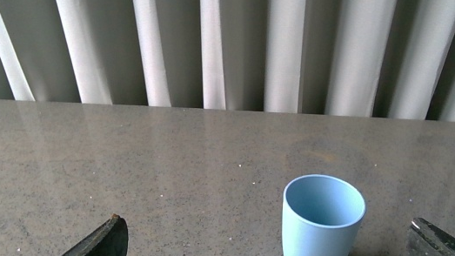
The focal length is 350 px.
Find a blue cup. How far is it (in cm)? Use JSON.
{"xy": [324, 208], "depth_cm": 37.9}
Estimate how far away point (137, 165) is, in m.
0.57
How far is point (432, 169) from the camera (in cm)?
56.5
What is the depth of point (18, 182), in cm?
52.7
